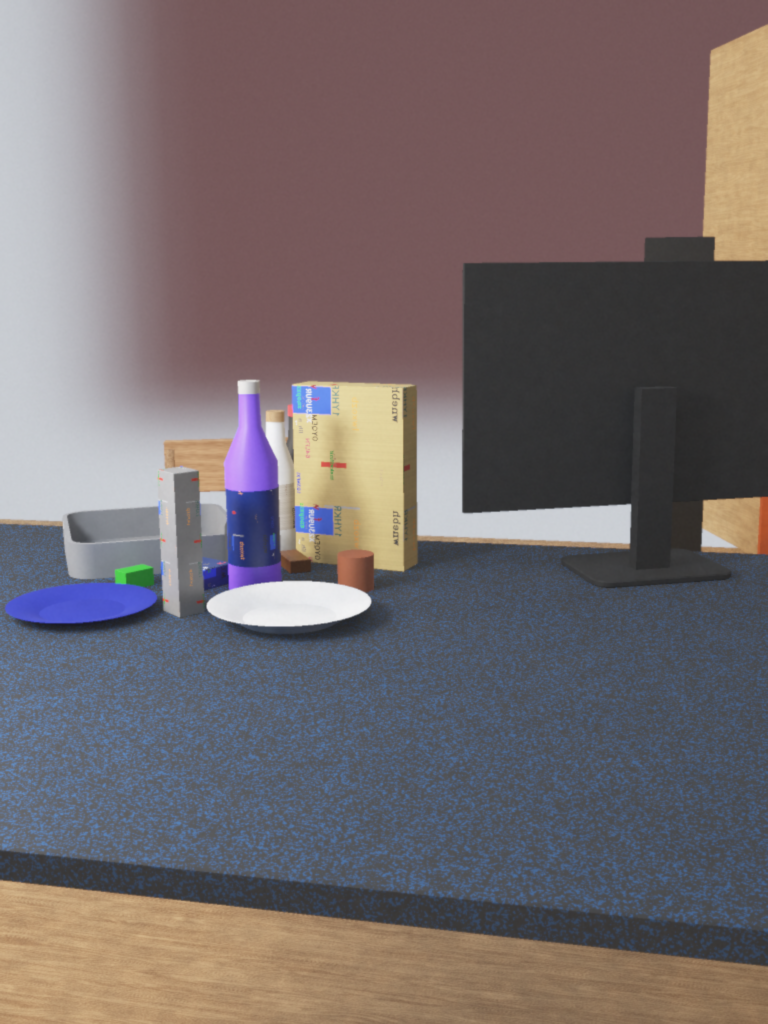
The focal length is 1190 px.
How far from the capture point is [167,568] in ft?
5.242

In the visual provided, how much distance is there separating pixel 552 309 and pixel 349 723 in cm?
75.3

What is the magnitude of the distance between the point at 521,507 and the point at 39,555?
79.6cm

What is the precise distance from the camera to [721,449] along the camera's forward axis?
1.800 metres

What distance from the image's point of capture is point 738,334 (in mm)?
1770

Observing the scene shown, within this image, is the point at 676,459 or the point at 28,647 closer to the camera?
the point at 28,647

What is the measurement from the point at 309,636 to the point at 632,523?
22.06 inches

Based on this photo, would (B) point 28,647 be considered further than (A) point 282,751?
Yes

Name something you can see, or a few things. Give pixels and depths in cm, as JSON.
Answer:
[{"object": "block", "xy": [295, 561], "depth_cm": 181.3}, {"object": "plate", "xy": [289, 606], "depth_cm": 162.4}]

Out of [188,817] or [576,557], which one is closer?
[188,817]

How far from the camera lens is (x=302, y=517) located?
6.156ft

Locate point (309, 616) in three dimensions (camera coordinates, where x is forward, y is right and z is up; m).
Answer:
(1.576, -0.099, -0.138)

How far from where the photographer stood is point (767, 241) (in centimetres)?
560.2

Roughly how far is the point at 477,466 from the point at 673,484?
0.311m

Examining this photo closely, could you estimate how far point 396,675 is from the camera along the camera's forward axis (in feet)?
4.446

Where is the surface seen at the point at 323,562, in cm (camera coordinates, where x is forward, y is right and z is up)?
(187.6, -9.5, -8.0)

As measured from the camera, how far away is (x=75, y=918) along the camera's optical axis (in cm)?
263.6

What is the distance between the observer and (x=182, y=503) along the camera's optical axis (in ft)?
5.135
